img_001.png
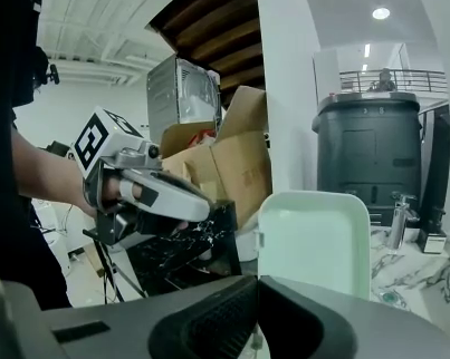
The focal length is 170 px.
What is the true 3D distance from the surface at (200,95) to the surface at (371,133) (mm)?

1412 mm

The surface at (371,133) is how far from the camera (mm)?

590 mm

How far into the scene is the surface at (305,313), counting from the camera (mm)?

56 mm

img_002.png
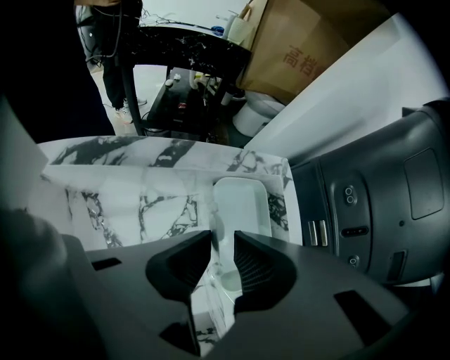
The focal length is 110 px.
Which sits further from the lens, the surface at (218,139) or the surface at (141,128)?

the surface at (218,139)

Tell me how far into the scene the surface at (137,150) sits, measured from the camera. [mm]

71 mm

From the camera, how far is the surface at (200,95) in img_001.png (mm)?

1525 mm

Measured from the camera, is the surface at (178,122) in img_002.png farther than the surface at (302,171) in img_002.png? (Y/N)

Y

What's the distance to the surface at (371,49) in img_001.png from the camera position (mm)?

2554 mm

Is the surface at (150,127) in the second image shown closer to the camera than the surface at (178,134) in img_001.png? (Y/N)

Y

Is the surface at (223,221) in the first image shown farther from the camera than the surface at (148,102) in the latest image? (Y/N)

N

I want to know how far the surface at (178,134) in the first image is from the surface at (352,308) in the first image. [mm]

1130 mm

